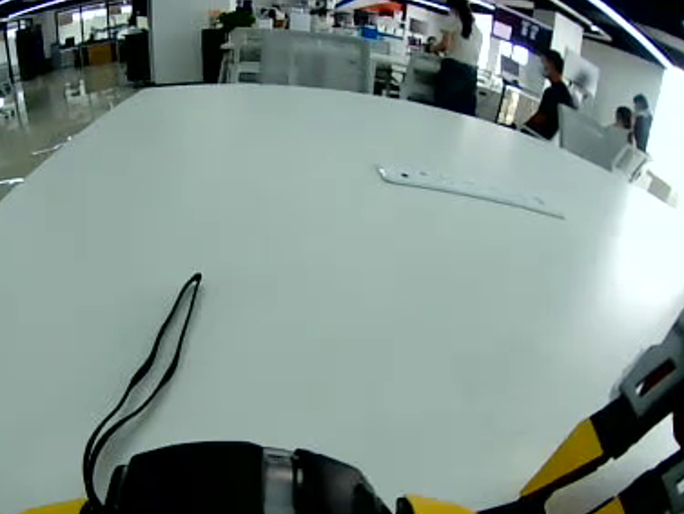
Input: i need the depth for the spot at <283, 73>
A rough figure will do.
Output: 149 centimetres
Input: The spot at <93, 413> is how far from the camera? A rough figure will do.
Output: 15 centimetres
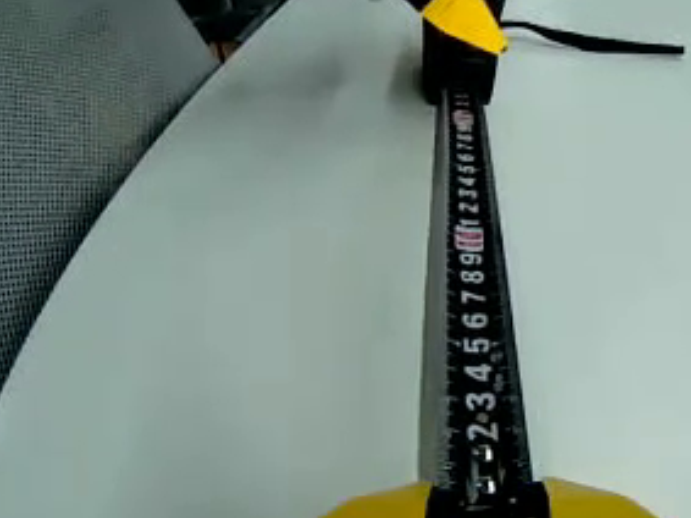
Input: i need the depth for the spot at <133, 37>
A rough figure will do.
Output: 35 centimetres
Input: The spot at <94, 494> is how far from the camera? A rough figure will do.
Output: 16 centimetres
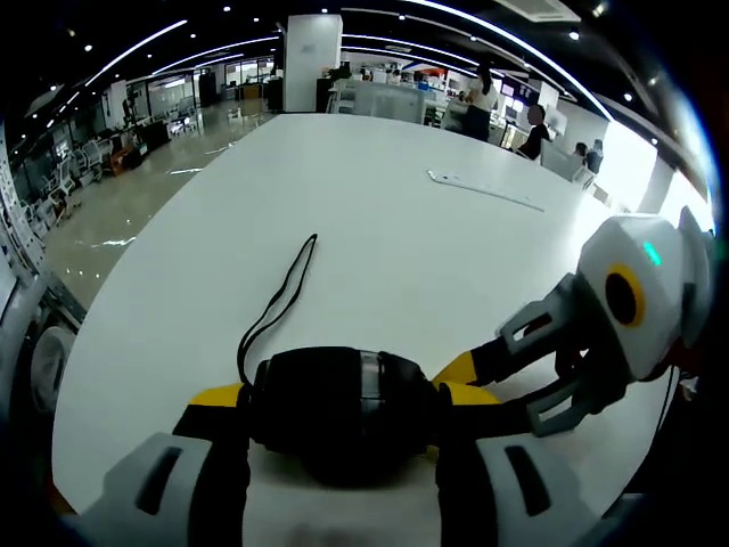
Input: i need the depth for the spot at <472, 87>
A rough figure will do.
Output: 203 centimetres
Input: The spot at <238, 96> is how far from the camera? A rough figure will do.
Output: 420 centimetres
